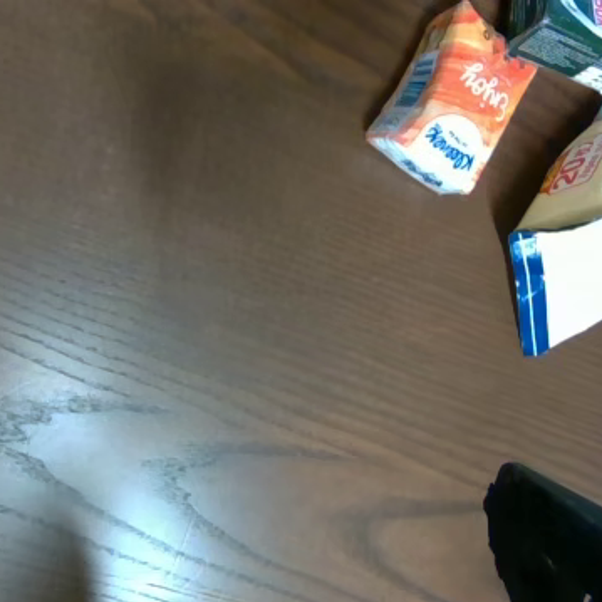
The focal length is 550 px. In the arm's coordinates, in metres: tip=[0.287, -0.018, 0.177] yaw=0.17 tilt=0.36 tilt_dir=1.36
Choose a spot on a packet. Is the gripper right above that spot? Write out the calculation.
Packet: at (436, 131)
Going straight down, the gripper lands at: (168, 325)
Offset right in the picture: about 0.118 m
Offset up in the picture: about 0.093 m
Picture right, in the arm's axes = (cos(yaw), sin(yaw)) = (cos(0.17), sin(0.17)) = (0.986, 0.169)
Picture up, in the arm's axes = (-sin(yaw), cos(yaw)) = (-0.169, 0.986)
Move = offset right * picture right + offset up * picture up = 0.118 * (0.986, 0.169) + 0.093 * (-0.169, 0.986) = (0.101, 0.112) m
New position = tip + move = (0.287, -0.018) + (0.101, 0.112) = (0.388, 0.094) m
Distance to move = sqrt(0.101^2 + 0.112^2) = 0.151 m
Lined up (within 0.02 m)? 0.151 >= 0.02, so no
